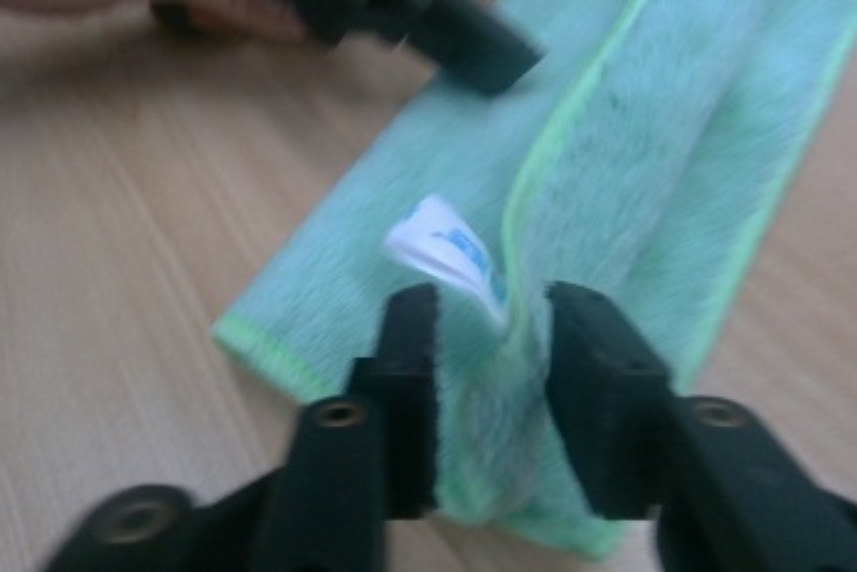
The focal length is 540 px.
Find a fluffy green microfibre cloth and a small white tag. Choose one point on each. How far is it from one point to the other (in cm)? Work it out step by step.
Fluffy green microfibre cloth: pixel (611, 171), depth: about 13.3 cm
Small white tag: pixel (432, 240), depth: about 11.8 cm
Difference in the image plane: about 4.8 cm
Depth difference = 13.3 - 11.8 = 1.5 cm
Straight-line distance = sqrt(difference in the image plane^2 + depth difference^2) = sqrt(4.8^2 + 1.5^2) = 5.0 cm
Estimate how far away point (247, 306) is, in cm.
13.2
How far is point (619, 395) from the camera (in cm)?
7.2
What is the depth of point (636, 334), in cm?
8.2
